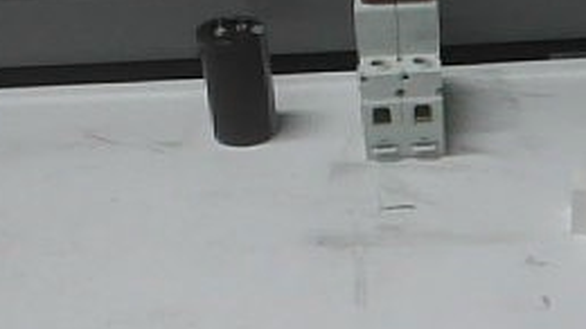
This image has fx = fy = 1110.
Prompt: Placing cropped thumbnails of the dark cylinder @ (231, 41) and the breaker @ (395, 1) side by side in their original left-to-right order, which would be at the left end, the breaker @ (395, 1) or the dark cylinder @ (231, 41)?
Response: the dark cylinder

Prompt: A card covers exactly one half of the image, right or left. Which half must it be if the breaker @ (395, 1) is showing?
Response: left

